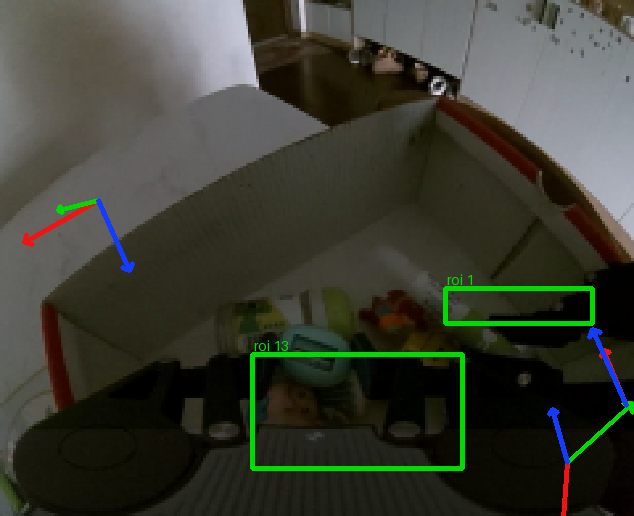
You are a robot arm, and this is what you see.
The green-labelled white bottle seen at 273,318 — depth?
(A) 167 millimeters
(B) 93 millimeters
A
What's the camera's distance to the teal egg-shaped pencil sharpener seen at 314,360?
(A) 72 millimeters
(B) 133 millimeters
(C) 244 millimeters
B
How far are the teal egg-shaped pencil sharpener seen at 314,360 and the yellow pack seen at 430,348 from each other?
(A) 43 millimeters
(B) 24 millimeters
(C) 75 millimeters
C
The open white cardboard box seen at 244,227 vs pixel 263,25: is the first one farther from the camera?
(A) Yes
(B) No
B
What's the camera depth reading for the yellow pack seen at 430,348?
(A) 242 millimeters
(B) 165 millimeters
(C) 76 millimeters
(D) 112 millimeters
B
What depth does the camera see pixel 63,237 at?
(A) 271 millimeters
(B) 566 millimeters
A
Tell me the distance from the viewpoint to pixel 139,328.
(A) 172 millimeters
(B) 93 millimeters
A
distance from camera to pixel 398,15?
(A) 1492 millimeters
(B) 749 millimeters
A
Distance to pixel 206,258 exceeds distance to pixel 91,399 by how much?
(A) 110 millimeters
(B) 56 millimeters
A
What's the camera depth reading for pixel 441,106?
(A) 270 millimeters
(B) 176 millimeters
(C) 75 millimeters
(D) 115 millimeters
B
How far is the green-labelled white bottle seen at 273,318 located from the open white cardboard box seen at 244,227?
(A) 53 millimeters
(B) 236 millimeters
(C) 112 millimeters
A
